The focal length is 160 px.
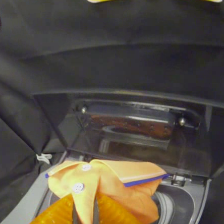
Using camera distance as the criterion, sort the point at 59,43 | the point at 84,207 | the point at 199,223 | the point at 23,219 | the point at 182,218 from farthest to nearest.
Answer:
the point at 23,219 > the point at 59,43 > the point at 182,218 > the point at 199,223 > the point at 84,207

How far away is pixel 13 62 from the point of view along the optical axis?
56.4 cm

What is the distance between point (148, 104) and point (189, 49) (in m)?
0.358

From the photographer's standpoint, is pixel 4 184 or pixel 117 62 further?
pixel 4 184

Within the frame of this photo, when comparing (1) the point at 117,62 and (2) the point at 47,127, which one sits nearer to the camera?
(1) the point at 117,62

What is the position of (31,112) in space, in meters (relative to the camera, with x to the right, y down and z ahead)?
(-0.467, -0.007, 0.878)

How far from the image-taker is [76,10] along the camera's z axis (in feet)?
1.223

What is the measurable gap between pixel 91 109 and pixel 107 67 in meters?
0.349

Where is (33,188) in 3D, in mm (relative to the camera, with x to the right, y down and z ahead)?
(-672, 767, 1159)

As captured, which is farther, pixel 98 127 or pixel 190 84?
pixel 190 84

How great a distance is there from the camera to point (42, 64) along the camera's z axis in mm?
567

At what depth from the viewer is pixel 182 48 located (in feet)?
1.394

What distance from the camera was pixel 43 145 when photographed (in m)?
1.094

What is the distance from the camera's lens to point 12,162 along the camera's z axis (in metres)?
0.964

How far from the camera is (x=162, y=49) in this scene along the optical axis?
446mm

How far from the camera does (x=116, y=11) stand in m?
0.365

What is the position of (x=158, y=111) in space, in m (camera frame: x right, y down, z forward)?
(0.062, -0.002, 0.211)

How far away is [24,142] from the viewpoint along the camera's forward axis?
994mm

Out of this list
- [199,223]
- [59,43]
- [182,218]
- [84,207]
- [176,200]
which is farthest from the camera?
[59,43]

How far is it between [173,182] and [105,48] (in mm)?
459

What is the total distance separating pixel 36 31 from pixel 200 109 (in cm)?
53.6

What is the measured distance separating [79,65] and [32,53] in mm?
189

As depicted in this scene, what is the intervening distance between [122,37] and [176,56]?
0.585 feet
